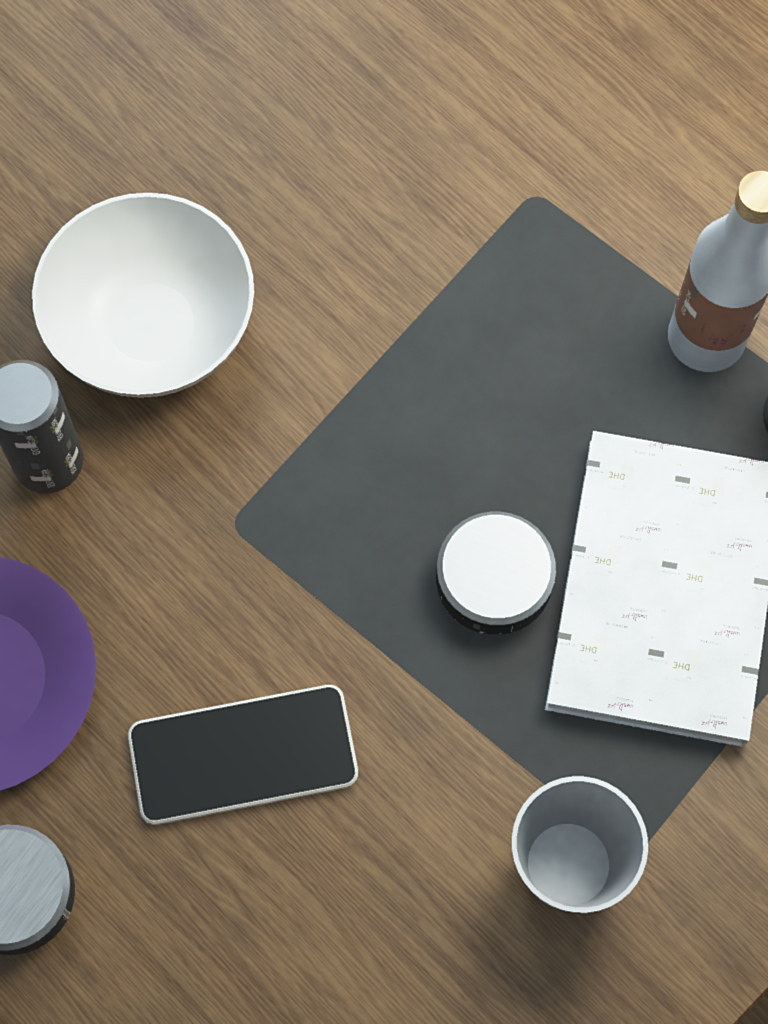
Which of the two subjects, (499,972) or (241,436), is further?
(241,436)

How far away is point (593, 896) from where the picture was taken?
140.3cm

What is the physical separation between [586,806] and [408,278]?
17.16 inches

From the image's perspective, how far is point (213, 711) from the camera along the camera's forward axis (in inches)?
56.70

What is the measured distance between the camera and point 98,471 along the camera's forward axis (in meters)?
1.51

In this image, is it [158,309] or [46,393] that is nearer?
[46,393]

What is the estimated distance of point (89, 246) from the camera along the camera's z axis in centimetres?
153.4

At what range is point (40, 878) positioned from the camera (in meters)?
1.38

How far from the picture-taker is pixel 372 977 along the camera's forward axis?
1388 millimetres

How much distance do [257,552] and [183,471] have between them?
0.277 feet

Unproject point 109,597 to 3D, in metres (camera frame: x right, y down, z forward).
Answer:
(-0.200, 0.062, 1.476)

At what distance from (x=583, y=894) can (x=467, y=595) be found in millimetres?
223

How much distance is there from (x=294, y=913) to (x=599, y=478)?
1.253ft

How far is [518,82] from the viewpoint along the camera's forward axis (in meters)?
1.62

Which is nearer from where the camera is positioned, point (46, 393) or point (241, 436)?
point (46, 393)

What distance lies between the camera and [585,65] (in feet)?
5.32

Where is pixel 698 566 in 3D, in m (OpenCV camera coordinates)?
(0.227, 0.039, 1.462)
